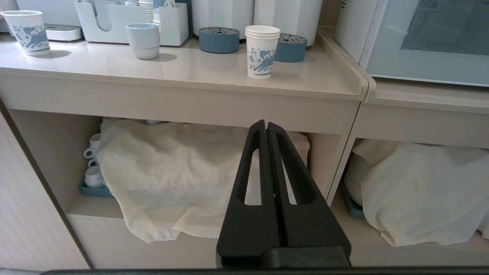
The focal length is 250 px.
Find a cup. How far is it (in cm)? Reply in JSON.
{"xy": [262, 34], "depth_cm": 49.1}
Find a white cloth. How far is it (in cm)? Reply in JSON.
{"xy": [169, 161], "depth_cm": 80.0}
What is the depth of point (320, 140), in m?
0.755
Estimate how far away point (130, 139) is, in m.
0.837
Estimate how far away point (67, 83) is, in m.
0.538
